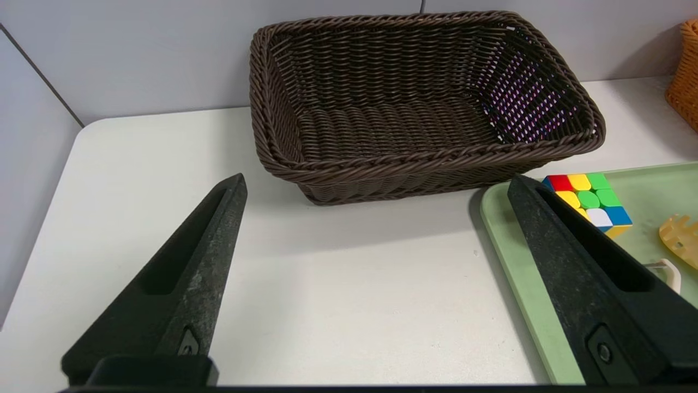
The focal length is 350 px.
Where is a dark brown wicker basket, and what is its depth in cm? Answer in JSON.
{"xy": [414, 103], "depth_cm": 43.7}
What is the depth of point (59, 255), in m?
0.33
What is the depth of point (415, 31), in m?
0.38
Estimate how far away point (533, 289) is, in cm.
31.3
